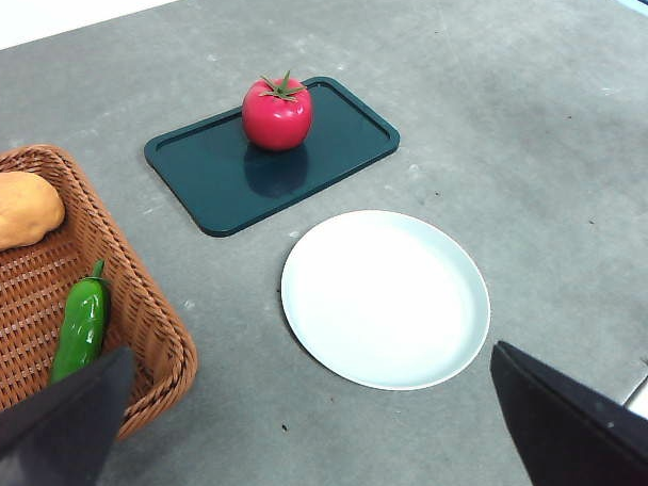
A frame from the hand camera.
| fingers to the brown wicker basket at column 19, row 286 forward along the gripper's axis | 0.28 metres |
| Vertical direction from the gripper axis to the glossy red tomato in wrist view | Up |
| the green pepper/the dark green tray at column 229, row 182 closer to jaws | The green pepper |
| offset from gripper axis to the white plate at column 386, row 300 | Right 0.06 metres / down 0.14 metres |
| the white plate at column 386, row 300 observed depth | 0.45 metres |
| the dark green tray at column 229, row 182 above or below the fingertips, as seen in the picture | Above |
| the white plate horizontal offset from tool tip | Right 0.06 metres |
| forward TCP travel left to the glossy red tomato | 0.42 metres |
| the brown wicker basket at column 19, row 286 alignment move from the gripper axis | Left 0.26 metres / down 0.11 metres |
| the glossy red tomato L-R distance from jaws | Left 0.04 metres |
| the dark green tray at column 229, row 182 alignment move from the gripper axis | Left 0.09 metres / down 0.05 metres |
